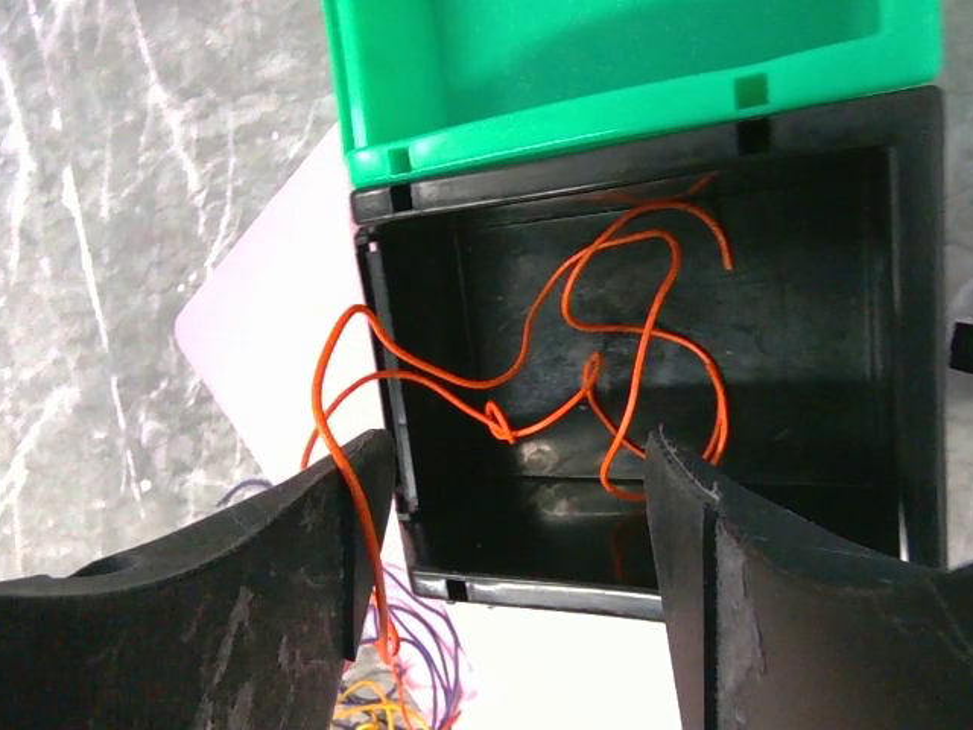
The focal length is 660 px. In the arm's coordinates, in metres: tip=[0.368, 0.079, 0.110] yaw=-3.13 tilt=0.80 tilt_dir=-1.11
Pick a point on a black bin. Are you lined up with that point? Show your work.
Black bin: pixel (520, 513)
Where the gripper would land if lowered straight down: (639, 372)
Gap right in the picture ≈ -0.034 m
Gap up in the picture ≈ -0.048 m
Picture right, in the arm's axes = (cos(yaw), sin(yaw)) = (cos(-3.13), sin(-3.13)) = (-1.000, -0.012)
Picture up, in the arm's axes = (-sin(yaw), cos(yaw)) = (0.012, -1.000)
Move = gap right · picture right + gap up · picture up = -0.034 · (-1.000, -0.012) + (-0.048) · (0.012, -1.000) = (0.033, 0.048) m
Goal = tip + move = (0.368, 0.079) + (0.033, 0.048) = (0.401, 0.127) m
Distance to move = √(0.033² + 0.048²) = 0.058 m
Lined up (within 0.02 m)? 0.058 ≥ 0.02, so no
